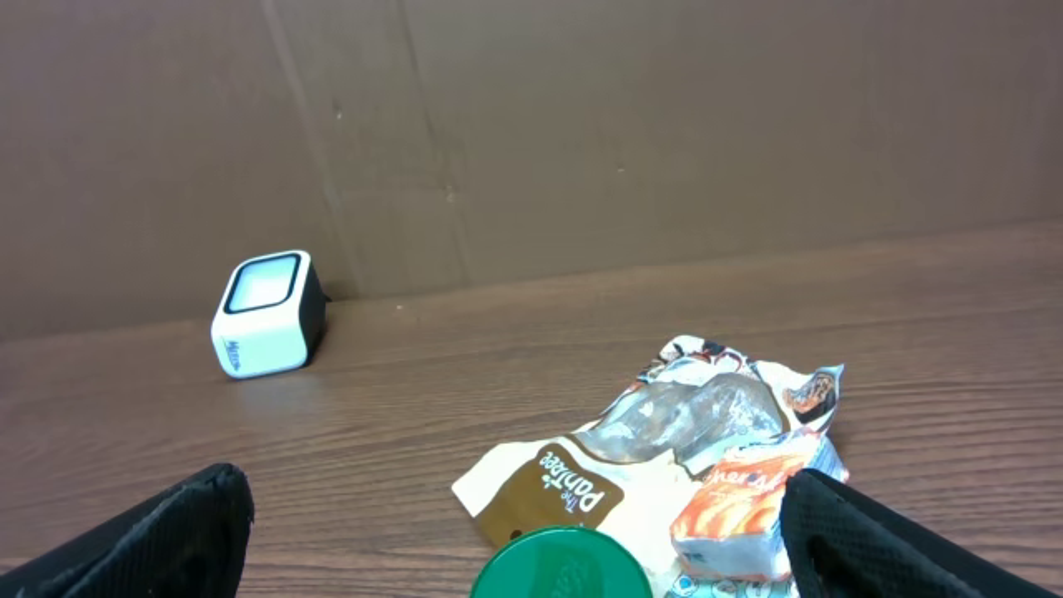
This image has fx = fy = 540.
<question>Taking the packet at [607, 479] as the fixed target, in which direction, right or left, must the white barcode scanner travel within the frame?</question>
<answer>Right.</answer>
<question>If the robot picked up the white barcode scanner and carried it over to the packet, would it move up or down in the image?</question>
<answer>Down.</answer>
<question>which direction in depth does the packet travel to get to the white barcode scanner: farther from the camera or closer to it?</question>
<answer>Farther.</answer>
